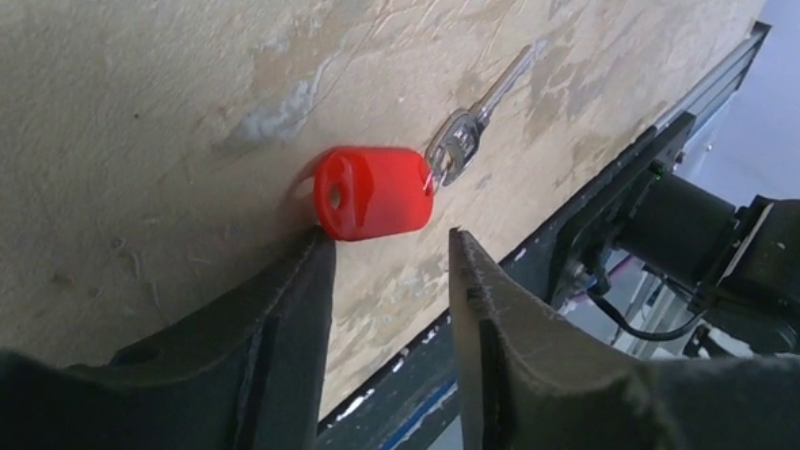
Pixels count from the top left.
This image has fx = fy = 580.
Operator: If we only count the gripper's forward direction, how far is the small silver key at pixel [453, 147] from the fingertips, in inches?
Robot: 1.6 in
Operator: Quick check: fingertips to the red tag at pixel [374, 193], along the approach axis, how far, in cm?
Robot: 0.5 cm
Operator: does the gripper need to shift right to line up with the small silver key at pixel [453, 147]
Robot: yes
